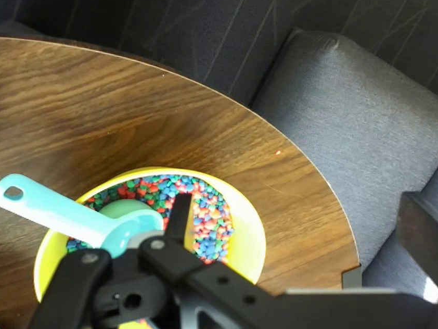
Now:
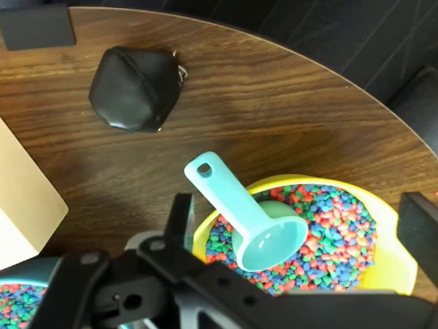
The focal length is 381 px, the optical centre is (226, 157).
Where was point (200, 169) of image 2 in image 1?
[7, 193]
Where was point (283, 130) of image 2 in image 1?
[115, 129]
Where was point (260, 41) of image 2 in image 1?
[61, 47]
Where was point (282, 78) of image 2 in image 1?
[97, 79]
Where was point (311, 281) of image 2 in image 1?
hidden
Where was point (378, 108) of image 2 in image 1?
[199, 89]
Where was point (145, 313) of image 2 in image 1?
on the gripper
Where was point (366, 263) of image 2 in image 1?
[227, 232]
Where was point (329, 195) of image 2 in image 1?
[170, 181]
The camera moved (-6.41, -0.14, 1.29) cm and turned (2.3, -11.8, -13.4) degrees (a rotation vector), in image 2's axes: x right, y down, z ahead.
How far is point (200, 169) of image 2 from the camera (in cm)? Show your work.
Same point in image 1: (7, 193)
Lens distortion: small
Without the rotation = (7, 193) rotated by (-2.3, 11.8, 13.4) degrees = (97, 166)
Disparity in x = 97 - 200 = -103 px
Pixels from centre = 97 - 226 = -129 px
Depth = (focal length × move right - pixels from centre × move ahead) / disparity = (381 × (-6.41) - (-129) × 1.29) / (-103) = (-2442.21 - (-166.41)) / (-103) = -2275.8 / (-103) = 22.1 cm
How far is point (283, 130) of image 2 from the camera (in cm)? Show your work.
Same point in image 1: (115, 129)
Lens distortion: small
Without the rotation = (115, 129) rotated by (-2.3, 11.8, 13.4) degrees = (203, 130)
Disparity in x = 203 - 283 = -80 px
Pixels from centre = 203 - 226 = -23 px
Depth = (focal length × move right - pixels from centre × move ahead) / disparity = (381 × (-6.41) - (-23) × 1.29) / (-80) = (-2442.21 - (-29.67)) / (-80) = -2412.54 / (-80) = 30.2 cm
